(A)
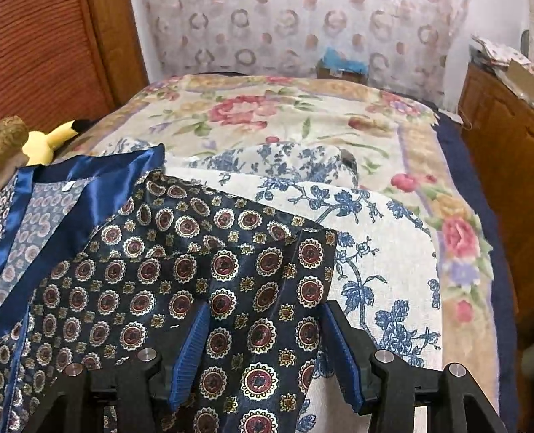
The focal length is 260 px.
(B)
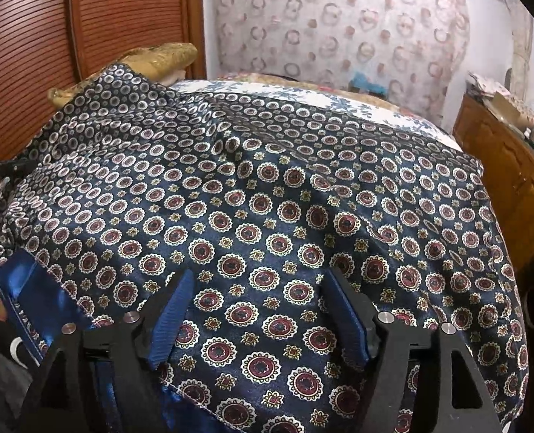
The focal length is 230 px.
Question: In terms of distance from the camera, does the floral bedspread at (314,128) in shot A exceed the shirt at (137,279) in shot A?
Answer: Yes.

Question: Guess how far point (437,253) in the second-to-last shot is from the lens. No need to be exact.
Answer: About 45 centimetres.

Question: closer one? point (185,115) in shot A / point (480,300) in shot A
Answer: Point (480,300) in shot A.

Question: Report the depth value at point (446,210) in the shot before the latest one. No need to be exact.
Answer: About 53 centimetres.

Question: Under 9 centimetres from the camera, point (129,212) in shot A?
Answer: No.

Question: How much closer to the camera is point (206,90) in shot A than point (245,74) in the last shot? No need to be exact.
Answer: 18 centimetres.

